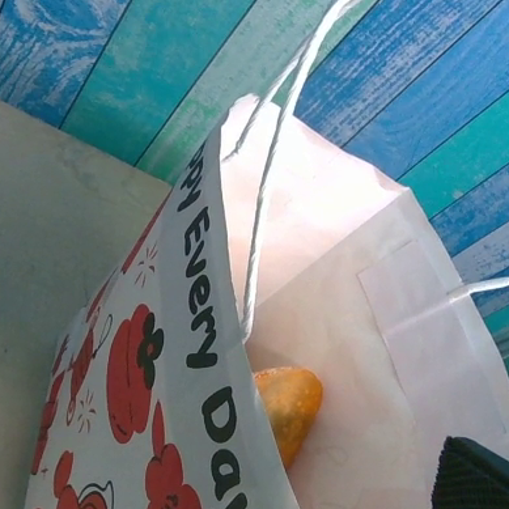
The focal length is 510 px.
The matt printed paper bag at (x=164, y=500) lies to the gripper's left.
From the lens, the matt printed paper bag at (x=164, y=500) is about 16.9 centimeters away.
The vertical component of the matt printed paper bag at (x=164, y=500)'s offset from the gripper axis, in the wrist image, is 6.6 centimeters down.
